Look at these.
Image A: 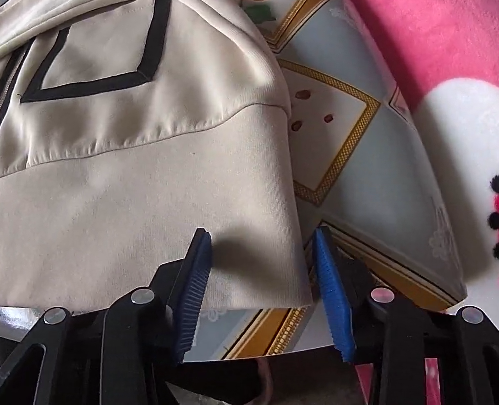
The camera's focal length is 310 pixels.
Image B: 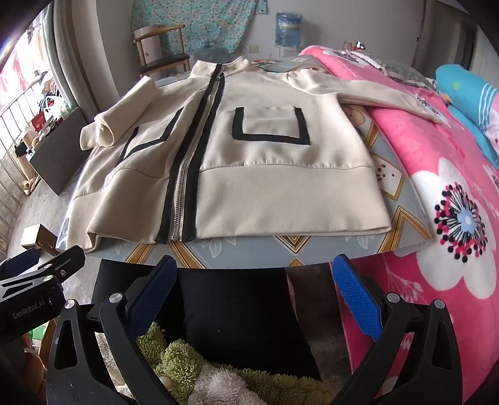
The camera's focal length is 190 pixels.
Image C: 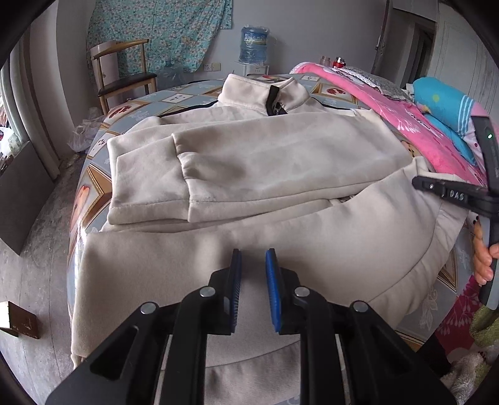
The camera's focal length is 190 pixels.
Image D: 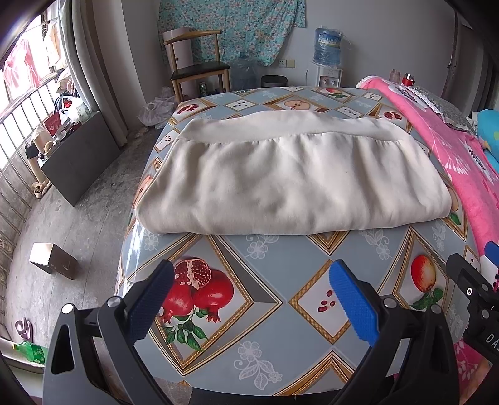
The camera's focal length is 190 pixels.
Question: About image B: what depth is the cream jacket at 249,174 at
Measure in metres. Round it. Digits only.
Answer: 0.22

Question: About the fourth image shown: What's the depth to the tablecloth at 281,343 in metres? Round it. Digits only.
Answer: 0.15

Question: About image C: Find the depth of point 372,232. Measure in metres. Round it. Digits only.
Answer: 0.14

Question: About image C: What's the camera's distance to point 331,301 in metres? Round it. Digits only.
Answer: 0.11

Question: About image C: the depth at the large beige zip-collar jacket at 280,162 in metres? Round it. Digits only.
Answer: 0.20

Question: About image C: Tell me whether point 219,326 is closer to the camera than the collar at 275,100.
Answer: Yes.

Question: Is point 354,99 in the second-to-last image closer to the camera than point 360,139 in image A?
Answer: No.

